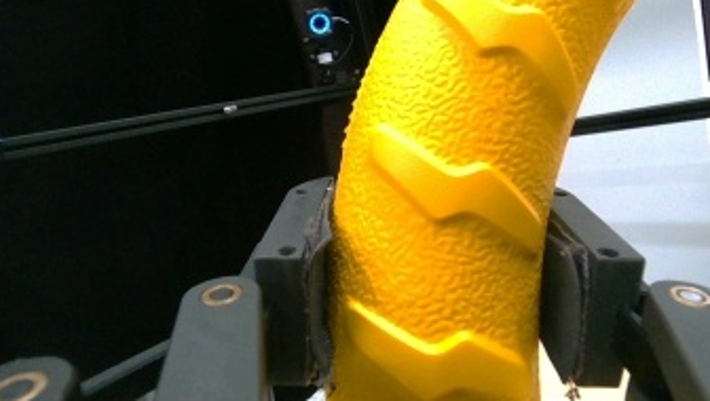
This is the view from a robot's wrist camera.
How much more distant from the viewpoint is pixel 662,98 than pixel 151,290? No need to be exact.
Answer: 29cm
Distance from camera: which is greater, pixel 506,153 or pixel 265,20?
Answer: pixel 265,20
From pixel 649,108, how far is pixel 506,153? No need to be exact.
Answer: 107cm
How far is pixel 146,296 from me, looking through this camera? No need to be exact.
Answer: 104cm
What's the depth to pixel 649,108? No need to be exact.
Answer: 93cm
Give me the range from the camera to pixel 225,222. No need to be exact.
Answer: 116cm
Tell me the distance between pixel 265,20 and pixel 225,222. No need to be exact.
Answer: 56cm
